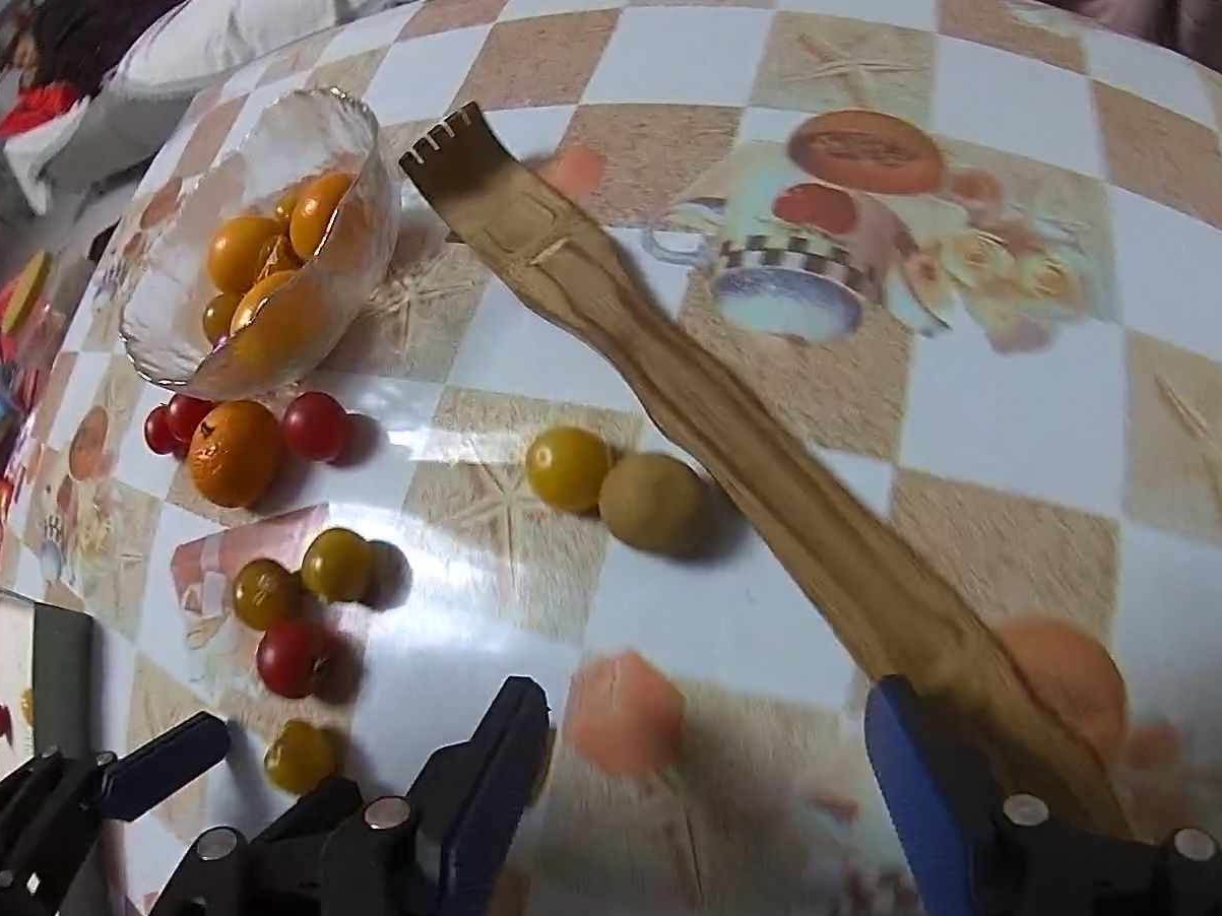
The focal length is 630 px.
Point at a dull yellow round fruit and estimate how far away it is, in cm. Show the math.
Location: (654, 500)
Edge pixels: (599, 494), (708, 511)
Span in the image = √((708 − 599)² + (511 − 494)²) = 110 px
Real span ≈ 2.6 cm
Distance from the camera = focal length × real span / span in the image = 630 × 2.6 / 110 = 14.9 cm
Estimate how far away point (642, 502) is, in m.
0.139
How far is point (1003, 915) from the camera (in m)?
0.059
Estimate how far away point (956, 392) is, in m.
0.155
